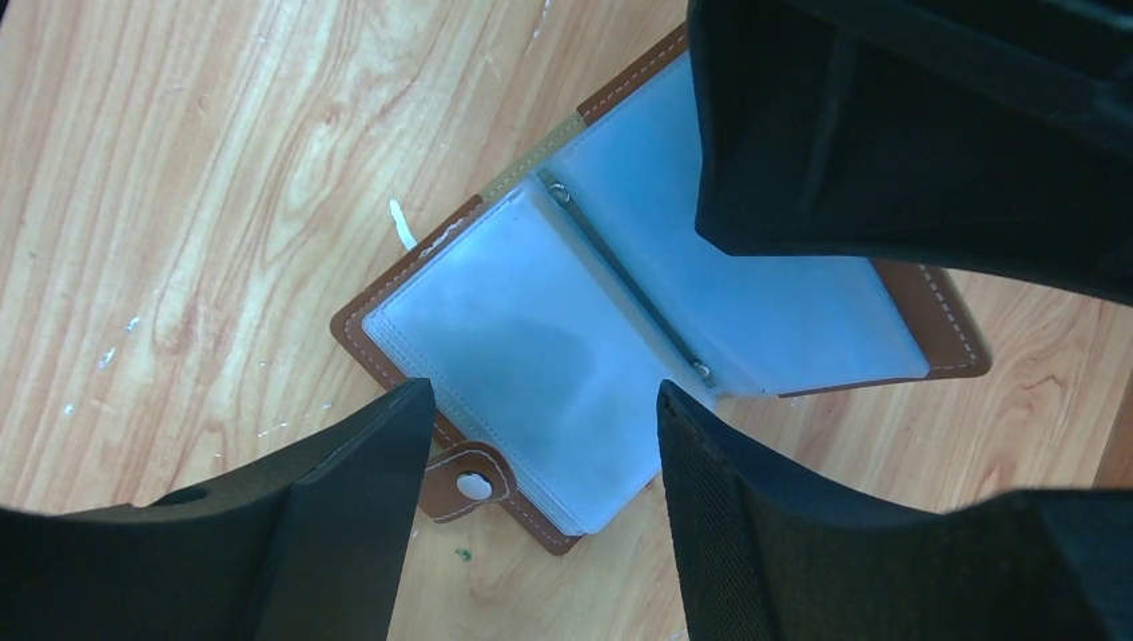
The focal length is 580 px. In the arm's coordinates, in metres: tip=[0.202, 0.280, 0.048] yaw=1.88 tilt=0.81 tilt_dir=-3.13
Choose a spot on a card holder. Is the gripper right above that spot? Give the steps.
Card holder: pixel (564, 301)
Where the gripper would land: (525, 381)
Error right in the image ≈ 0.011 m
Error up in the image ≈ 0.022 m
Image right, in the arm's axes = (cos(yaw), sin(yaw)) = (cos(1.88), sin(1.88)) = (-0.304, 0.953)
Image up, in the arm's axes = (-sin(yaw), cos(yaw)) = (-0.953, -0.304)
Move = error right * image right + error up * image up = 0.011 * (-0.304, 0.953) + 0.022 * (-0.953, -0.304) = (-0.024, 0.004) m
Goal = tip + move = (0.202, 0.280) + (-0.024, 0.004) = (0.178, 0.284) m
Length of the move = sqrt((-0.024)^2 + 0.004^2) = 0.024 m
Lined up (within 0.02 m)? 0.024 >= 0.02, so no
